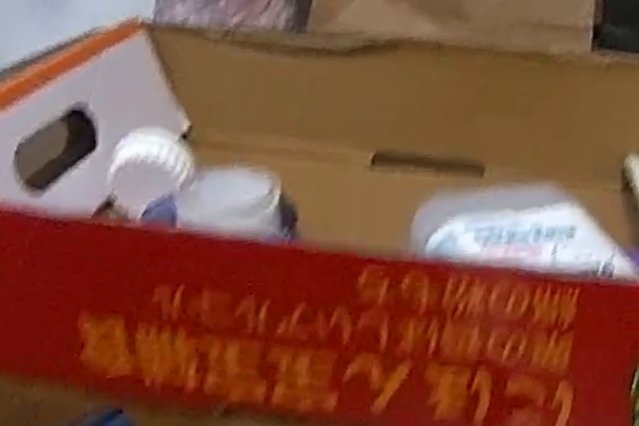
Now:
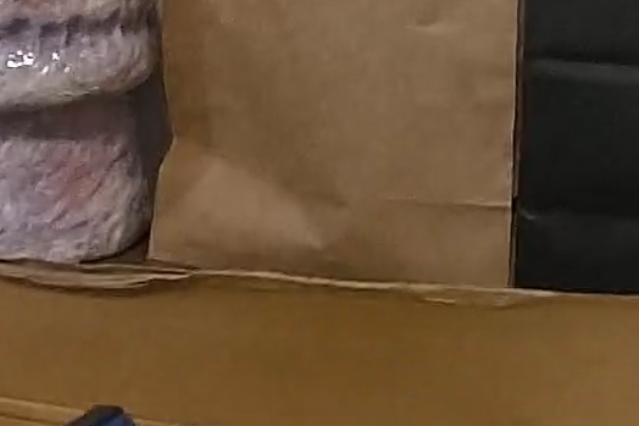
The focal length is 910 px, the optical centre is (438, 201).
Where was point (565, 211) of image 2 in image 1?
[633, 28]
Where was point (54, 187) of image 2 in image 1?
[233, 4]
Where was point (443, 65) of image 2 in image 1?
out of view
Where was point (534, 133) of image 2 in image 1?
out of view
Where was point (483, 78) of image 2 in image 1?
out of view
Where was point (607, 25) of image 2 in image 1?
out of view
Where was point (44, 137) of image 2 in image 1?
out of view
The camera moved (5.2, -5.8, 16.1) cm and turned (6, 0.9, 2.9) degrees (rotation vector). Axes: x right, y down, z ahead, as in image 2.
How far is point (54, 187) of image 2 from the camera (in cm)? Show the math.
Match in image 1: (233, 4)
Lens distortion: too large to triangulate
Depth by eye ≈ 47.1 cm
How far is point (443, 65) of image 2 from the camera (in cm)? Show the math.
Match in image 1: out of view, so can't triangulate
Depth by eye ≈ 42.1 cm
